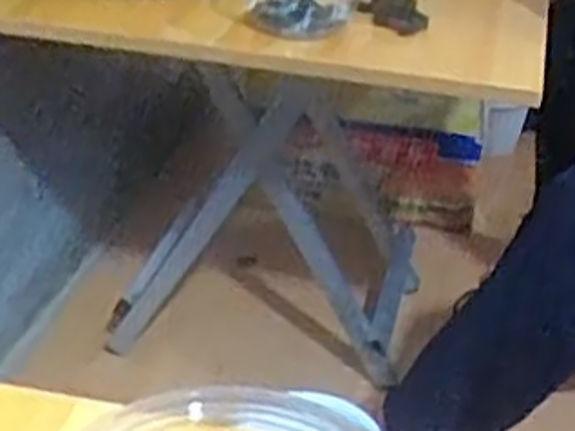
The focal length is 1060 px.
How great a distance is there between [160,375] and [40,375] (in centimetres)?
15.4

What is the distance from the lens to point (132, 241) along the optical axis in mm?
1606

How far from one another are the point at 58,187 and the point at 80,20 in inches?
19.70

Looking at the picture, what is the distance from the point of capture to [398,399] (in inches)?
42.97

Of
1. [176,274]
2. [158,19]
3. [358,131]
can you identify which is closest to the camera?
[158,19]

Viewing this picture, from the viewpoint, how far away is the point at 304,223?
1301 millimetres

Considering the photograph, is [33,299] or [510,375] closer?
[510,375]

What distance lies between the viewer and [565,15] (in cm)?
105.9

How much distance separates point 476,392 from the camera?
1085 mm

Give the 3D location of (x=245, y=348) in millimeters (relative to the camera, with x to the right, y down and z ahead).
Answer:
(-56, 178, 1428)

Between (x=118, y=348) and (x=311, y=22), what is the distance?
1.926 feet

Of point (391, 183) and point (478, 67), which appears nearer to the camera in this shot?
point (478, 67)

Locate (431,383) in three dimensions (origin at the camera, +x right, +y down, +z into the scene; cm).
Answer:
(14.8, 17.2, 108.5)

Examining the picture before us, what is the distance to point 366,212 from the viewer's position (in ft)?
5.684

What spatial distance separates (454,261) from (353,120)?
0.266 meters

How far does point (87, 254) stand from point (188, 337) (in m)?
0.222

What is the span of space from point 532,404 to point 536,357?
0.059 metres

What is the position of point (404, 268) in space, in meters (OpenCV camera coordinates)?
(0.172, 0.079, 1.552)

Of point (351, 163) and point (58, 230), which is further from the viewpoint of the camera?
point (351, 163)

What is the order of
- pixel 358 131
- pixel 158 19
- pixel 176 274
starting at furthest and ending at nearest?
pixel 358 131 > pixel 176 274 > pixel 158 19

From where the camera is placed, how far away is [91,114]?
55.00 inches

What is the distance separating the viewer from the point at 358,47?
1.013 meters

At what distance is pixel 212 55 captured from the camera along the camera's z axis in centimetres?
101.8
